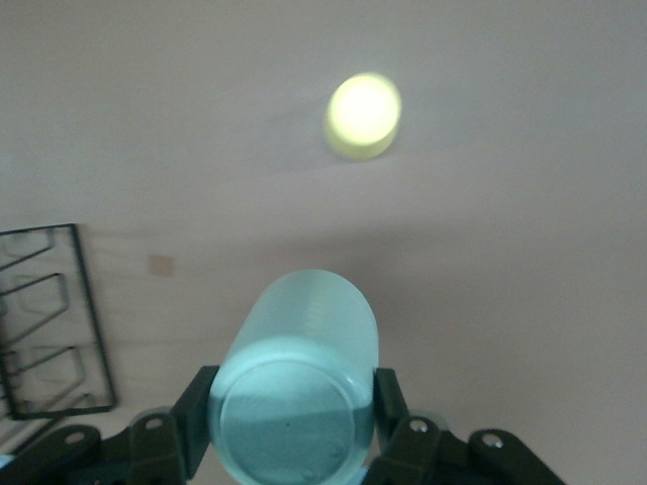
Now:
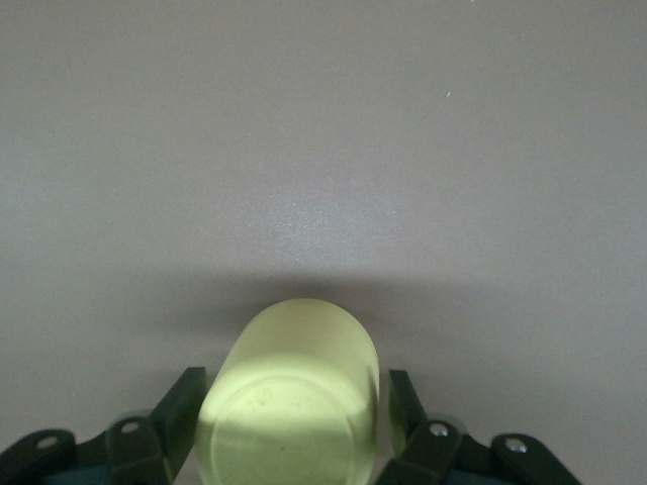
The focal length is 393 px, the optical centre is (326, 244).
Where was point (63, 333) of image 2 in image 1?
[235, 132]
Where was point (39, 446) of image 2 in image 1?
on the gripper
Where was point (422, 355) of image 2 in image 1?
[412, 100]
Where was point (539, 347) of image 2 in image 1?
[470, 82]
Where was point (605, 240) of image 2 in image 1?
[497, 17]
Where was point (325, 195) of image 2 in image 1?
[348, 28]
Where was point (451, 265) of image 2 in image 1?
[419, 50]
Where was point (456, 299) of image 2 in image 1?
[425, 67]
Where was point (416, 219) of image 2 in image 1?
[397, 30]
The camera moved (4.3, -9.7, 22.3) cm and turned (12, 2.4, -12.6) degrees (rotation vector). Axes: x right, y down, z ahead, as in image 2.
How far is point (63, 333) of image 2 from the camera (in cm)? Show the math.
Match in image 1: (235, 132)
Lens distortion: small
Corrected for the turn = (235, 132) rotated by (-12, -2.4, 12.6) degrees = (239, 198)
Parallax in x = 239 - 63 = 176 px
Pixels from centre = 239 - 326 = -87 px
Depth = (focal length * move right - pixels from centre * move ahead) / parallax = (393 * 4.3 - (-87) * 22.3) / 176 = (1689.9 - (-1940.1)) / 176 = 3630 / 176 = 20.6 cm
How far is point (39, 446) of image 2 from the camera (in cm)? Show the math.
Match in image 1: it moves with the camera, so can't triangulate
Depth by eye ~ 10.1 cm
